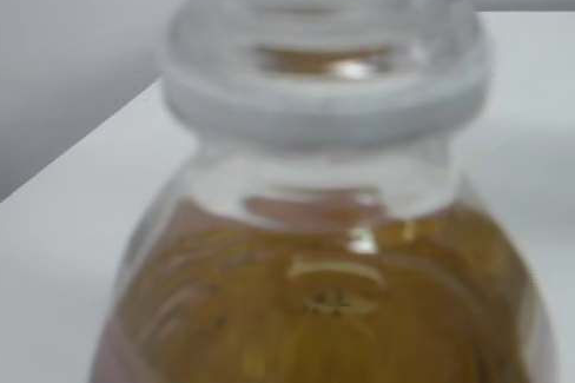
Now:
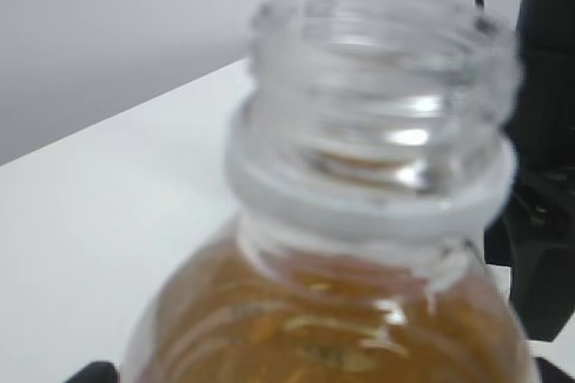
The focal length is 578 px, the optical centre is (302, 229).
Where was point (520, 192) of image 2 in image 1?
moved
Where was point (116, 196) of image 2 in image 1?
[93, 232]
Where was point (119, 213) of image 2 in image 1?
[98, 250]
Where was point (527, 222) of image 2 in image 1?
moved
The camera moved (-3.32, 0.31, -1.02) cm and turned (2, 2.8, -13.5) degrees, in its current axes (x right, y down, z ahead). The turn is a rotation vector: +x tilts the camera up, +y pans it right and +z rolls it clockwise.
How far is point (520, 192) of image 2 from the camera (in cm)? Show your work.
Same point in image 1: it moved, so can't triangulate
Estimated depth ≈ 26.0 cm
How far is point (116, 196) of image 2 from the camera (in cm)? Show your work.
Same point in image 1: (93, 232)
Lens distortion: small
Without the rotation = (93, 232) rotated by (-2, -2.8, 13.5) degrees = (64, 199)
Shift in x = 64 - 116 = -52 px
Pixels from centre = 64 - 302 = -238 px
Depth = (focal length × move right - pixels from centre × move ahead) / shift = (578 × (-3.32) - (-238) × (-1.02)) / (-52) = (-1918.96 - 242.76) / (-52) = -2161.72 / (-52) = 41.6 cm
